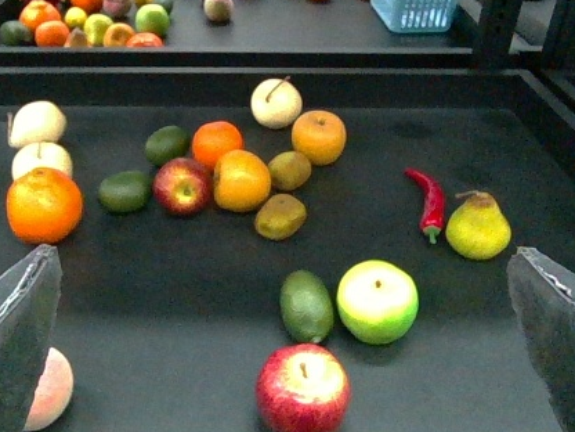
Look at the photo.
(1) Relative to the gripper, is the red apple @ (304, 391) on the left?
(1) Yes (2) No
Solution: 2
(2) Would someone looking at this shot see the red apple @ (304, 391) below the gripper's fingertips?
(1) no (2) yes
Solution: 2
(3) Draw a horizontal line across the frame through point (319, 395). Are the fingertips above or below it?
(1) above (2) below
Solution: 1
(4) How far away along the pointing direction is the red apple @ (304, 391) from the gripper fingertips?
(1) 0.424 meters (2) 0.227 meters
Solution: 2
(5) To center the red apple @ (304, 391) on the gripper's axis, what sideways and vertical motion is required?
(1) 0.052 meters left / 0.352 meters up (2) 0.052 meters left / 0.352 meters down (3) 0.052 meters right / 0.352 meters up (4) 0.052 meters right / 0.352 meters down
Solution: 4
